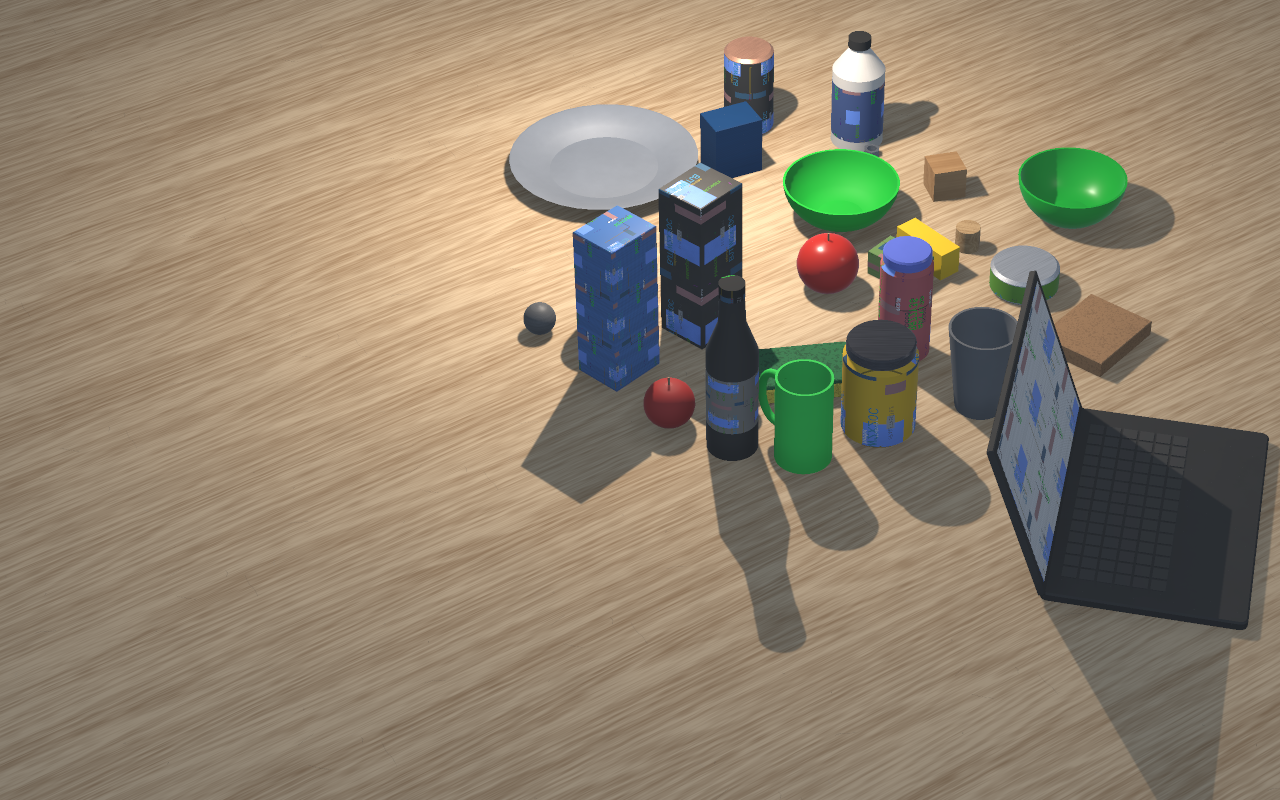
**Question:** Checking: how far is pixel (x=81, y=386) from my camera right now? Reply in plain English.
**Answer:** Pixel (x=81, y=386) sits about 10.4 ft away.

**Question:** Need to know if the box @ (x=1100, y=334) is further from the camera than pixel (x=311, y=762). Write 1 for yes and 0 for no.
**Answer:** 1

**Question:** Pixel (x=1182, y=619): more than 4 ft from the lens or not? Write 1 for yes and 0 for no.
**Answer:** 1

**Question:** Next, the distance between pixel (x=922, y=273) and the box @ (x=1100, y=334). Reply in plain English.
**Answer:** Straight line: 0.8 ft.

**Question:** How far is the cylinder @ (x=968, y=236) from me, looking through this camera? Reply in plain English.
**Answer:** It's about 10.9 ft away.

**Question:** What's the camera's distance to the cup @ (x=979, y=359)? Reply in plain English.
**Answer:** Its depth is about 9.9 ft.

